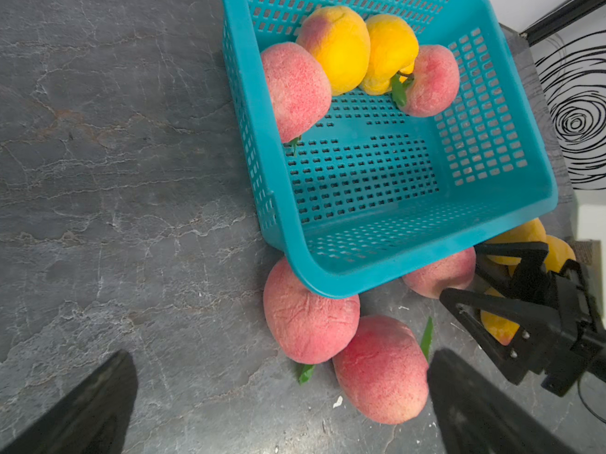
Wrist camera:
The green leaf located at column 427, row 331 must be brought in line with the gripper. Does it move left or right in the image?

Left.

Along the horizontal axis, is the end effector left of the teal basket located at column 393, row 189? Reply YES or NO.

YES.

